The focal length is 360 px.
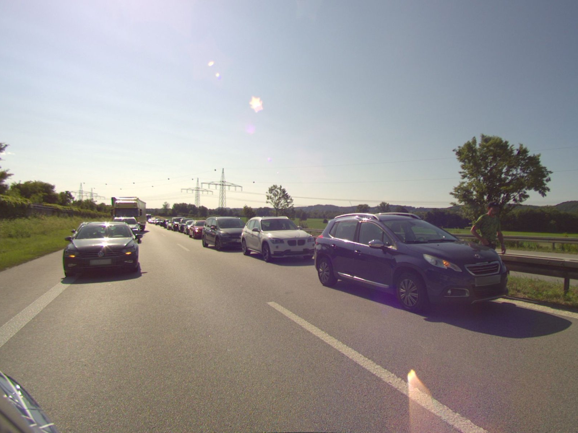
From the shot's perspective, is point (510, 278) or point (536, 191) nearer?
point (510, 278)

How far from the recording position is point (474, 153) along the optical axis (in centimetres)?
2692

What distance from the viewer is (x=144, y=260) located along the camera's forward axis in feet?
46.5

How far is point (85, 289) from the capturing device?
8053 mm

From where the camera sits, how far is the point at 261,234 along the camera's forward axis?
1314 centimetres

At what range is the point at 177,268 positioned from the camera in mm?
11520

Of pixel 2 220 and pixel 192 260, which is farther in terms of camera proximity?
pixel 2 220

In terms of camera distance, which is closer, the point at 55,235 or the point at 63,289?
the point at 63,289

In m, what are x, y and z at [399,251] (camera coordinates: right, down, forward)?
(1.81, 0.55, 5.81)

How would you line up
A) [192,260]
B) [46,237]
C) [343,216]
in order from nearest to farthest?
[343,216], [192,260], [46,237]

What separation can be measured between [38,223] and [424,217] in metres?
36.3

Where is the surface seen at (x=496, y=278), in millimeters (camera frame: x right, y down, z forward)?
(2971, 863, 5043)

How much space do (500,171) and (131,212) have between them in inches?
1432

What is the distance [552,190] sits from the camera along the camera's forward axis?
2430cm

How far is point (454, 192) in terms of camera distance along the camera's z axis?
91.4ft

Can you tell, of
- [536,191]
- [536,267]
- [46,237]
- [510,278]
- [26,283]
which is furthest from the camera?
[46,237]

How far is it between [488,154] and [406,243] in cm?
2501

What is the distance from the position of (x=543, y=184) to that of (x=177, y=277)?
2566 cm

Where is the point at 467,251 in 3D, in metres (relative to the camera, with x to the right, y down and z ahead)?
(2.71, 0.52, 5.38)

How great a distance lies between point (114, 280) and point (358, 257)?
250 inches

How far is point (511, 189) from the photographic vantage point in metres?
24.2

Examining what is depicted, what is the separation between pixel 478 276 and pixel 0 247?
23.1 m

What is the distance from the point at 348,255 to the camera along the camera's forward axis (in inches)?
274
